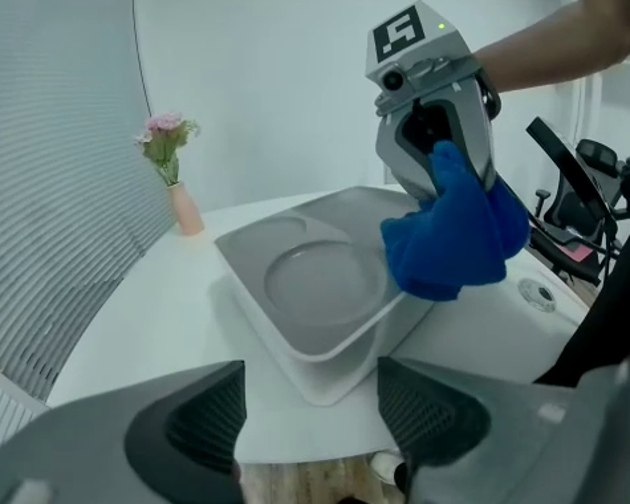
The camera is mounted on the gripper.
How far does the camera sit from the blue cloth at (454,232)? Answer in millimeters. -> 76 mm
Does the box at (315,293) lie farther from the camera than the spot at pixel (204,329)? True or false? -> false
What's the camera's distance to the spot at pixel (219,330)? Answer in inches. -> 8.2 in
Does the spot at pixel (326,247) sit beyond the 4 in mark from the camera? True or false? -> true
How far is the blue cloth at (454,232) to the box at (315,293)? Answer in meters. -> 0.089 m
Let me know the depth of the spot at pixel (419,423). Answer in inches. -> 2.0 in
